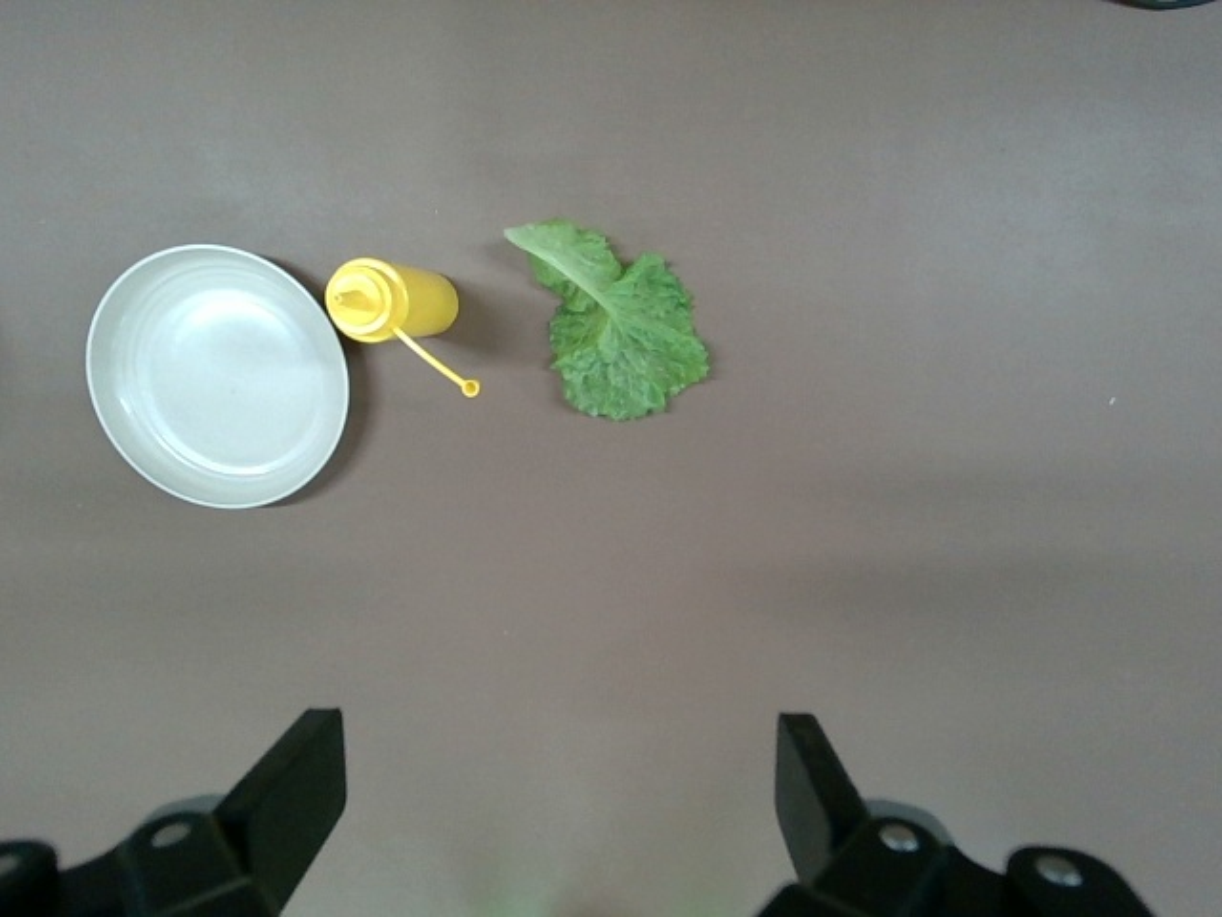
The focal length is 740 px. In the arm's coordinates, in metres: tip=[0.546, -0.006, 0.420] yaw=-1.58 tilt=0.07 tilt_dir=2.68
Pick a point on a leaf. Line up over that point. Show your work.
Leaf: at (631, 352)
Where the gripper would land: (612, 441)
Gap right in the image: about 0.014 m
Gap up in the image: about 0.069 m
Image right, in the arm's axes = (cos(yaw), sin(yaw)) = (cos(-1.58), sin(-1.58)) = (-0.009, -1.000)
Image up, in the arm's axes = (-sin(yaw), cos(yaw)) = (1.000, -0.009)
Move = gap right * image right + gap up * image up = 0.014 * (-0.009, -1.000) + 0.069 * (1.000, -0.009) = (0.069, -0.015) m
Goal = tip + move = (0.546, -0.006) + (0.069, -0.015) = (0.615, -0.021) m
Distance to move = sqrt(0.069^2 + (-0.015)^2) = 0.071 m
Lined up before moving (within 0.02 m)? 0.071 >= 0.02, so no
